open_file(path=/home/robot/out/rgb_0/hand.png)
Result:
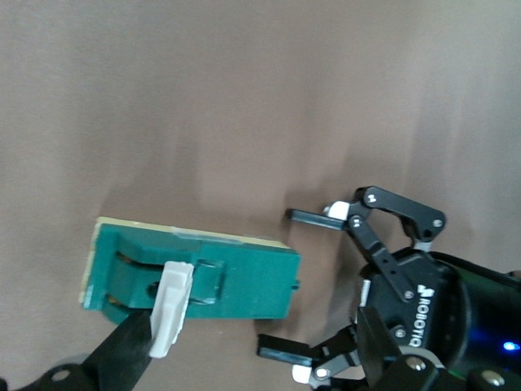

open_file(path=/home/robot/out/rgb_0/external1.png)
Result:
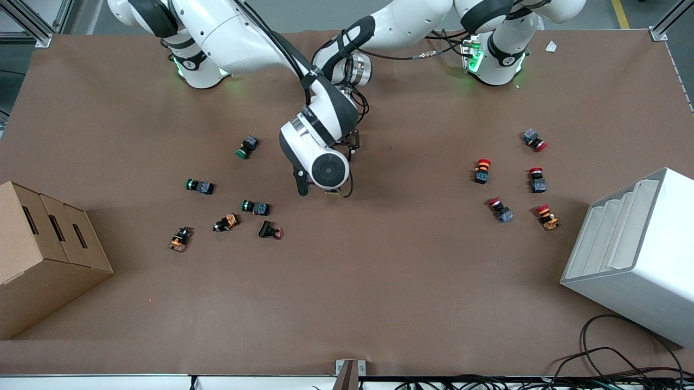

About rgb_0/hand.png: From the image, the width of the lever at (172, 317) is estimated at 13 millimetres.
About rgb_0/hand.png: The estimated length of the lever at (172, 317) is 39 millimetres.
